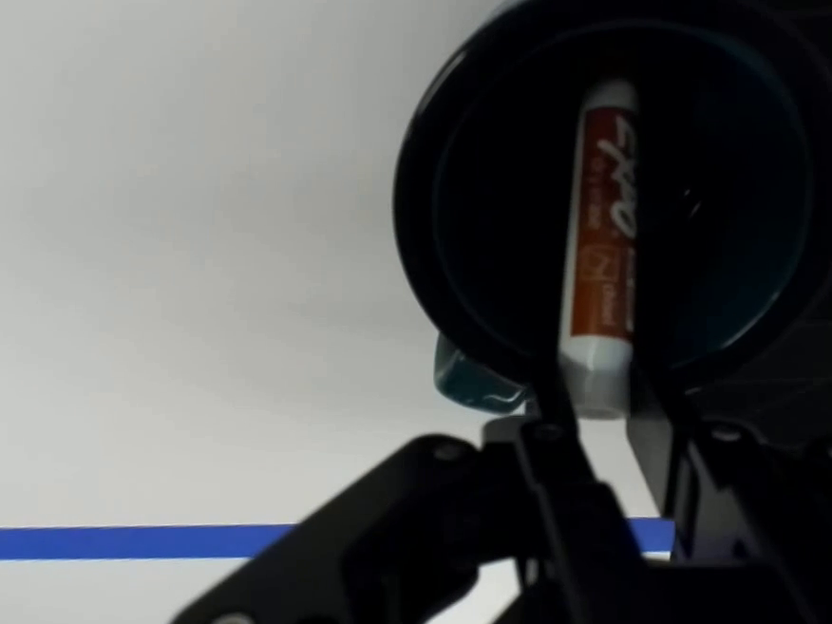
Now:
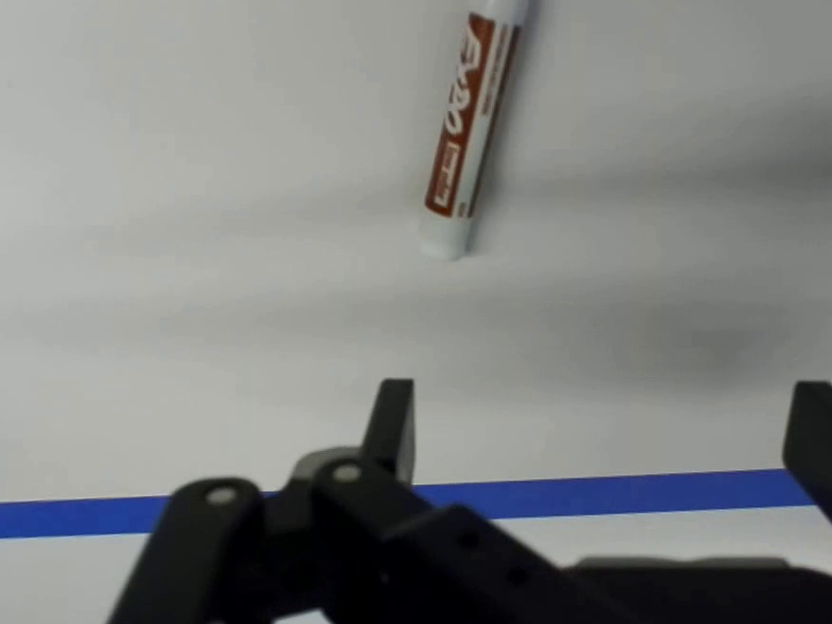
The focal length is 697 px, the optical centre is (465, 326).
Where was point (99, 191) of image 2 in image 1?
out of view
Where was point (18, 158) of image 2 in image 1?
out of view
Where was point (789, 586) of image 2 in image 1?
on the gripper
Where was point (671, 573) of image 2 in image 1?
on the gripper
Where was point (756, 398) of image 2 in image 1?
hidden
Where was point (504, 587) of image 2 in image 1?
on the gripper
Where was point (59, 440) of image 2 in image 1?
out of view
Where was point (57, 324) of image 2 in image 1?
out of view
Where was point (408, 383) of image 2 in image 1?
on the gripper
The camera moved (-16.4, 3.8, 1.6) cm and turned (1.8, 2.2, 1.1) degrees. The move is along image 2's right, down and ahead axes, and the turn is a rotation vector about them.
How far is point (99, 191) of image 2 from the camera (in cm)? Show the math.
Match in image 1: out of view, so can't triangulate
Depth by eye ≈ 25.5 cm
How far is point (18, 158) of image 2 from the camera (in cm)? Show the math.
Match in image 1: out of view, so can't triangulate
Depth by eye ≈ 24.9 cm
